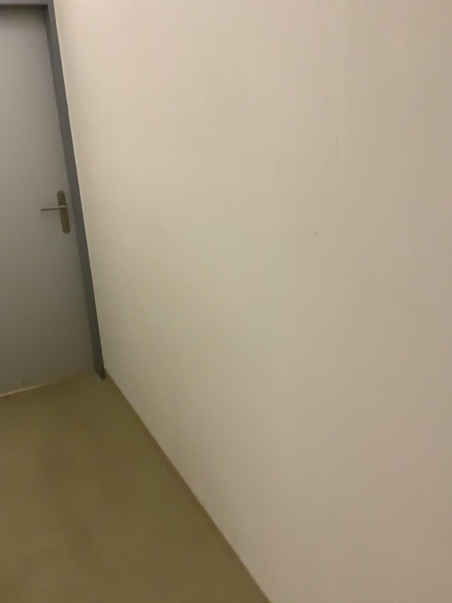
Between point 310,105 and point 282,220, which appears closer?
point 310,105

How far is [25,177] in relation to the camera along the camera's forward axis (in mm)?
2986

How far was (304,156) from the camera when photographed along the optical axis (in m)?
1.12

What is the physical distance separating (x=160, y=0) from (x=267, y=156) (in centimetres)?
71

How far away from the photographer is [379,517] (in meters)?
1.12

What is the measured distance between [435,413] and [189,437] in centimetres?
131

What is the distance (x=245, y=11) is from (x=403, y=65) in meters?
0.51

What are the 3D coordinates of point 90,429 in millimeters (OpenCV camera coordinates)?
(-663, 624, 2815)

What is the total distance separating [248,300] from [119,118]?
1.07m

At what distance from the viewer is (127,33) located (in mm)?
1889

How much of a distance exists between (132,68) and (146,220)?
524 millimetres

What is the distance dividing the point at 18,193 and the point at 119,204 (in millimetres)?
906

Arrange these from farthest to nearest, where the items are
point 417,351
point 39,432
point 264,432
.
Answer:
1. point 39,432
2. point 264,432
3. point 417,351

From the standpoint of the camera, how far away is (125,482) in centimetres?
239

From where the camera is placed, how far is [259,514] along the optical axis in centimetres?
168

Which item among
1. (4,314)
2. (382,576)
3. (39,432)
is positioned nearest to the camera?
(382,576)

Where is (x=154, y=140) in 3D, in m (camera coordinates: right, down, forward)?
(-0.23, -0.53, 1.86)

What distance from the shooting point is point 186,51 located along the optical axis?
1514mm

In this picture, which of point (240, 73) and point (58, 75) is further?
point (58, 75)

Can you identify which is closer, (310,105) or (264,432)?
(310,105)

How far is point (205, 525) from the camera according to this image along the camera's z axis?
2.10 metres

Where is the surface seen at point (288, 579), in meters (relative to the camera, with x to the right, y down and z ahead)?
(0.17, 0.75, 1.57)

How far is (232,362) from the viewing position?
1625 mm
